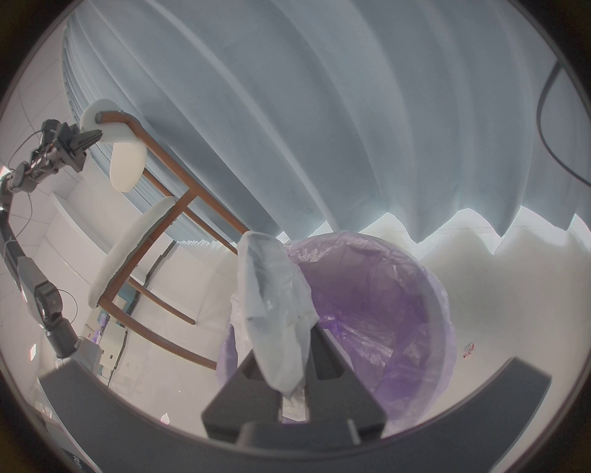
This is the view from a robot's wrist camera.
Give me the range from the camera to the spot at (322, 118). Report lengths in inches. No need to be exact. 11 in.
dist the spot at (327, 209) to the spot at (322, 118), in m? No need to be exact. 0.21 m.
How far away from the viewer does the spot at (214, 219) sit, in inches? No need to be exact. 29 in.
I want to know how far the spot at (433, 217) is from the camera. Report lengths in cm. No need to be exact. 29 cm.
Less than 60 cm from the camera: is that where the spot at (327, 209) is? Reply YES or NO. YES.
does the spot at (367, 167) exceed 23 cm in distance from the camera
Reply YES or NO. YES.
